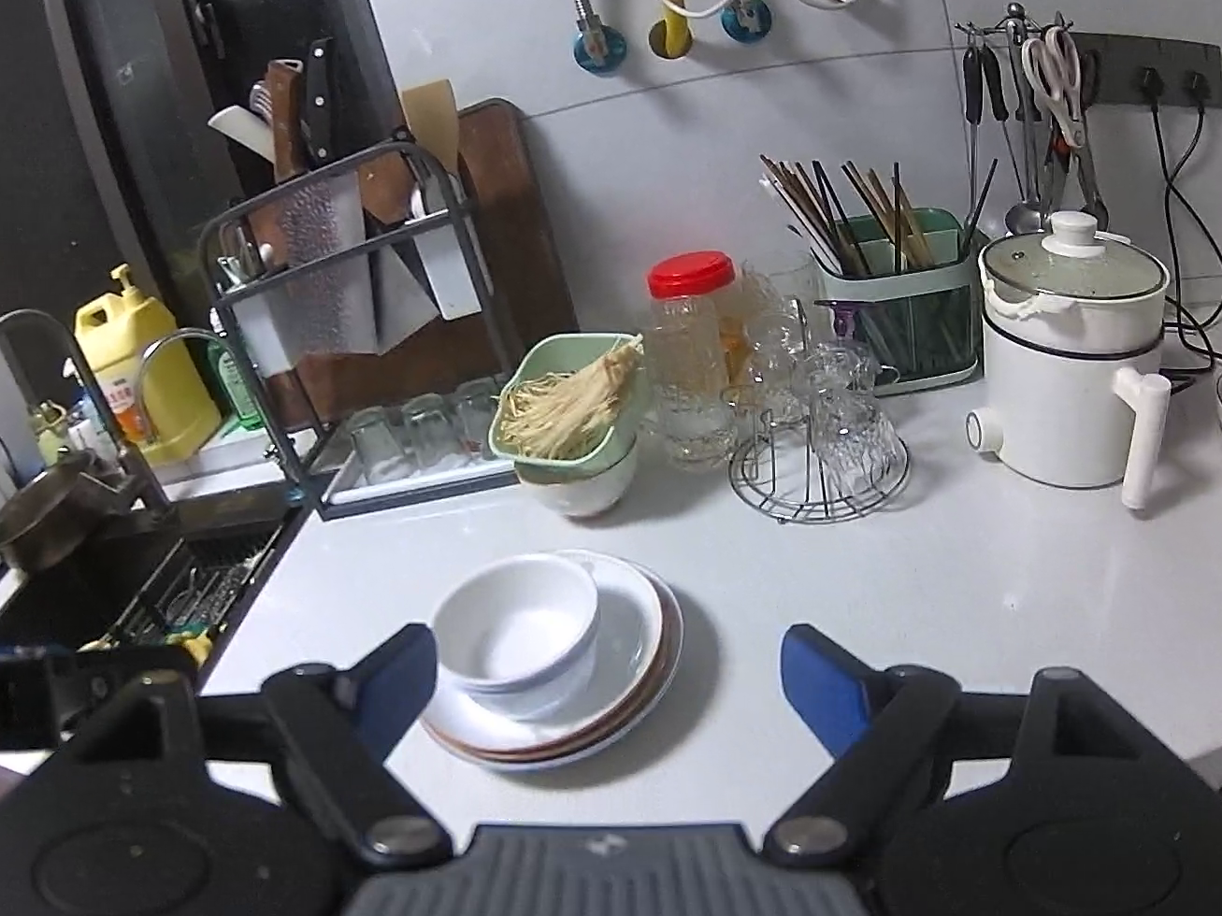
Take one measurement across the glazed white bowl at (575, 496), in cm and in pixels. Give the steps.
Physical span ≈ 9.4 cm
Edges: (531, 494), (634, 476)
Apparent span = √((634 − 531)² + (494 − 476)²) = 105 px
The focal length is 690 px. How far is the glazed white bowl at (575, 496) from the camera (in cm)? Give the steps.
Distance from the camera = focal length × physical span ÷ apparent span = 690 × 9.4 ÷ 105 = 61.8 cm
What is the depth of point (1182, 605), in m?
0.368
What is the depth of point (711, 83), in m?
0.649
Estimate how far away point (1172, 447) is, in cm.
50.0
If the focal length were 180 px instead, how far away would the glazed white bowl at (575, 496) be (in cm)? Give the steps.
Distance from the camera = focal length × physical span ÷ apparent span = 180 × 9.4 ÷ 105 = 16.1 cm
